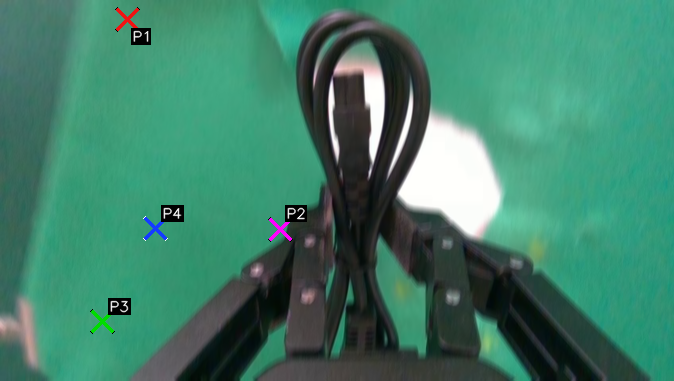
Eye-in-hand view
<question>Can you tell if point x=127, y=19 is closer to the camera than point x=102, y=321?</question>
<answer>Yes.</answer>
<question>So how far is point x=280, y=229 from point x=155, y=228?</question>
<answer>About 4.5 inches.</answer>
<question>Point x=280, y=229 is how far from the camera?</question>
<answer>About 10.5 inches.</answer>
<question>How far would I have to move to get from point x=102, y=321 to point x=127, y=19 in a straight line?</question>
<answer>About 10.8 inches.</answer>
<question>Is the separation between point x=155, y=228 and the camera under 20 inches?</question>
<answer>Yes.</answer>
